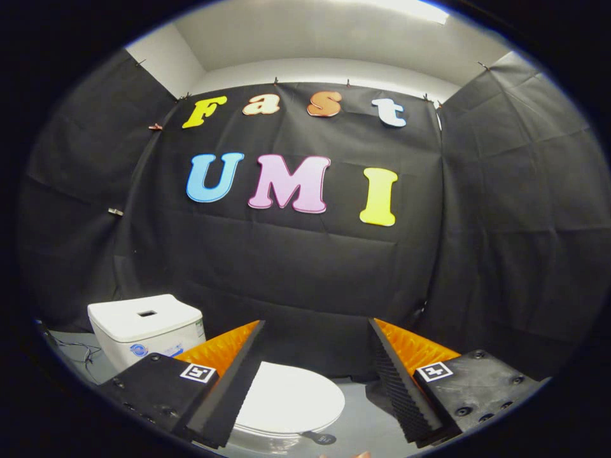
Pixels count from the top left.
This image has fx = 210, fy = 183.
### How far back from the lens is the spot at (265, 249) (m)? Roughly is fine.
0.94

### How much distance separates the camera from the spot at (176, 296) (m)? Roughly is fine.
0.98

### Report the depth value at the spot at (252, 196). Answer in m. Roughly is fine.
0.98

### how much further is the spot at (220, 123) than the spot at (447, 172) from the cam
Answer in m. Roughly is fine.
0.25

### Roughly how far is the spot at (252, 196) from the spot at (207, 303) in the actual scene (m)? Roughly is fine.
0.70

